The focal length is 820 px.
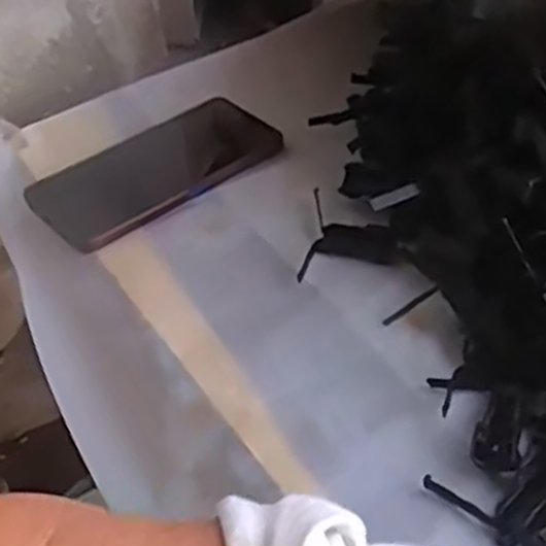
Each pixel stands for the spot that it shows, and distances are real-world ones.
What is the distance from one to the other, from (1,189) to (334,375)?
0.922 ft

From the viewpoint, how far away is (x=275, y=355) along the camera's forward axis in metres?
0.443

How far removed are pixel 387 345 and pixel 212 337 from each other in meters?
0.097

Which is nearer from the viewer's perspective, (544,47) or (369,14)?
(544,47)

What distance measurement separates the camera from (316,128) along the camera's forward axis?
584mm

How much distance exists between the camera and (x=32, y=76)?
69.8 cm

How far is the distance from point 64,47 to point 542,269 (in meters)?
0.463

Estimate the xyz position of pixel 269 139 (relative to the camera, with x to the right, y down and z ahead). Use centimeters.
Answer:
(-0.2, -9.4, 58.1)

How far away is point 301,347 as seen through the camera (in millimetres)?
445

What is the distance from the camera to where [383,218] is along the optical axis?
1.614 ft

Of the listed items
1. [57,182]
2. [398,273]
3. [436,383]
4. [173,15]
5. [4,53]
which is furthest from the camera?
[173,15]

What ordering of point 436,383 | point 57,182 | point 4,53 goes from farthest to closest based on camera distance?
point 4,53 → point 57,182 → point 436,383

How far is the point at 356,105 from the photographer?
59.8 cm

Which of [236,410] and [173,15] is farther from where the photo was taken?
[173,15]

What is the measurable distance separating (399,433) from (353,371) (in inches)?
1.87

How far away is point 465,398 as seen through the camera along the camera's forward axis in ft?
1.305

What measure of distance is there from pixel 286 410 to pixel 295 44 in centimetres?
36.4

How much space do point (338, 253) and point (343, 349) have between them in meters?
0.073

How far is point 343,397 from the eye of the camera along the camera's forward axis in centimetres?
41.9

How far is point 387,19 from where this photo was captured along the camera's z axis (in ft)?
2.196

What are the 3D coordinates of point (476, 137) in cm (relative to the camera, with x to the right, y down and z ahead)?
(11.2, -7.5, 45.1)

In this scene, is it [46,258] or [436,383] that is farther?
[46,258]

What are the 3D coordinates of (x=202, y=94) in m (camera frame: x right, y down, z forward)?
(-0.053, -0.134, 0.625)
